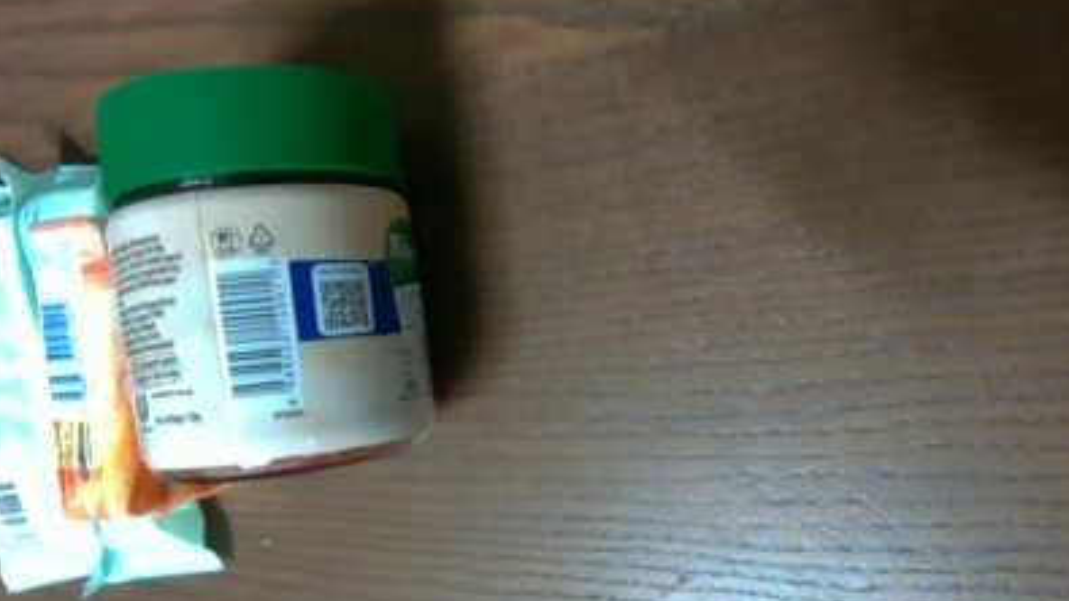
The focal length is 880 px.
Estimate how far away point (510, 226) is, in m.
0.22
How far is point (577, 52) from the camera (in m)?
0.21
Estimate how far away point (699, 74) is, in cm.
20.0
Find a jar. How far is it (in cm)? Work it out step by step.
Location: (258, 231)
Edges: (235, 65), (293, 472)
Size in pixels = sqrt((293 - 235)^2 + (472 - 65)^2) = 411 px
Physical size: about 8.5 cm
Distance = focal length * physical size / size in pixels = 880 * 8.5 / 411 = 18.2 cm
